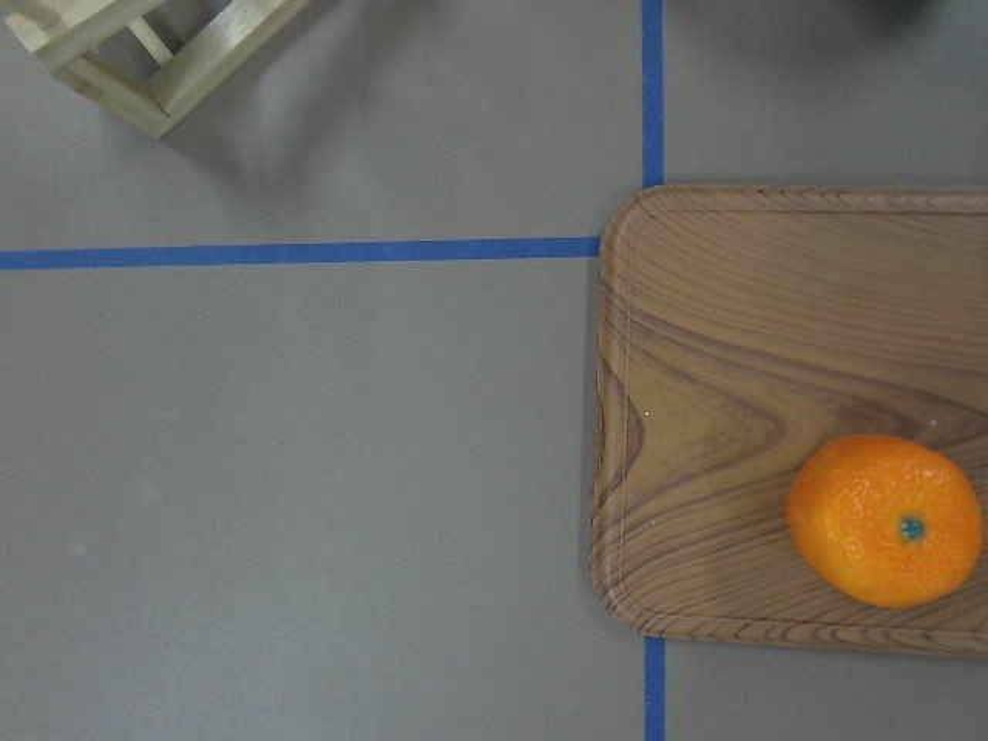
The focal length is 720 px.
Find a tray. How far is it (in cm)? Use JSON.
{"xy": [780, 320], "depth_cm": 33.5}
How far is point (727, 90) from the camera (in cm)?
34.4
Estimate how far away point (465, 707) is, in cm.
36.0
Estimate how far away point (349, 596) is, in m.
0.37
